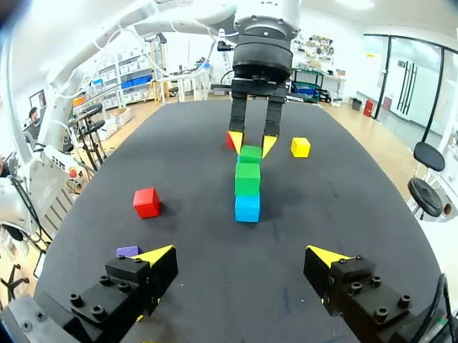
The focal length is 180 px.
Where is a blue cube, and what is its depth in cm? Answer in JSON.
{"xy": [247, 205], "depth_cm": 21.6}
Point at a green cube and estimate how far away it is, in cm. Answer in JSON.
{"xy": [247, 171], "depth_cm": 21.5}
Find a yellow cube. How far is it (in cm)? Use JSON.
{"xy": [300, 148], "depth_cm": 34.3}
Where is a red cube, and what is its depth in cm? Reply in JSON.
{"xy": [146, 200], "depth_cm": 21.2}
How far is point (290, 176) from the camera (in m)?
0.307
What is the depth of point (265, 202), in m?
0.259
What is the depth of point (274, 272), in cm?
18.0
